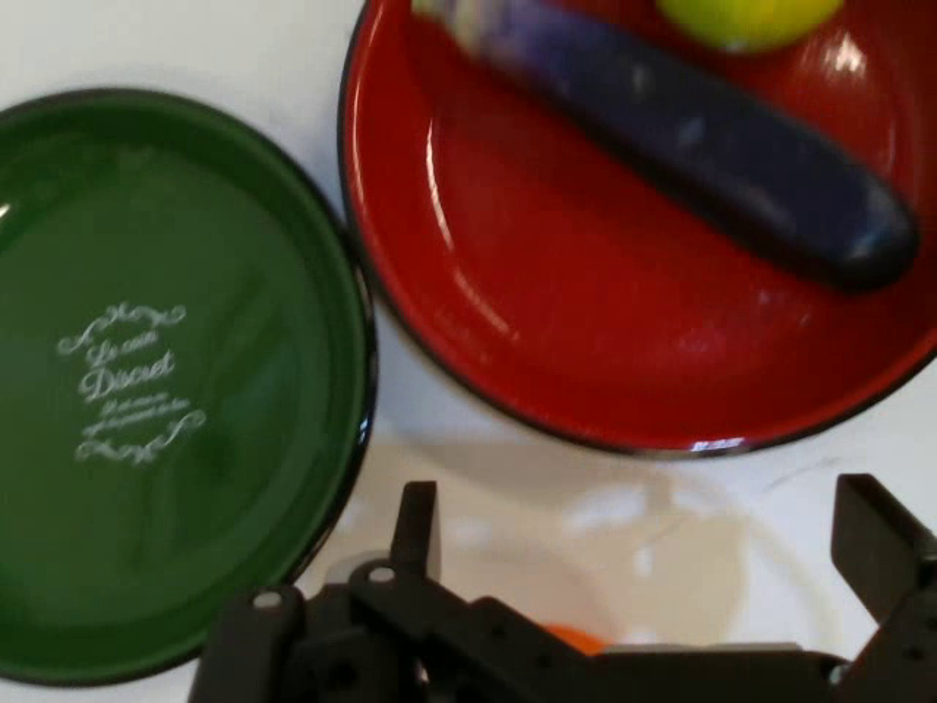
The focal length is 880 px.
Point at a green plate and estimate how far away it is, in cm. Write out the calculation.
Position in the image: (191, 366)
Edge pixels: (188, 101), (188, 655)
Size in the image = 655 - 101 = 554 px
True size: about 20.8 cm
Depth = focal length * true size / size in the image = 880 * 20.8 / 554 = 33.0 cm
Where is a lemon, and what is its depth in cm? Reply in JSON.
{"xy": [734, 25], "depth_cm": 31.6}
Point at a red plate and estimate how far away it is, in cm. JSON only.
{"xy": [577, 299], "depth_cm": 34.7}
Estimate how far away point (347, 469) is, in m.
0.322
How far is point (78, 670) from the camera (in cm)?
32.6
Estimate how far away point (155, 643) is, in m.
0.327
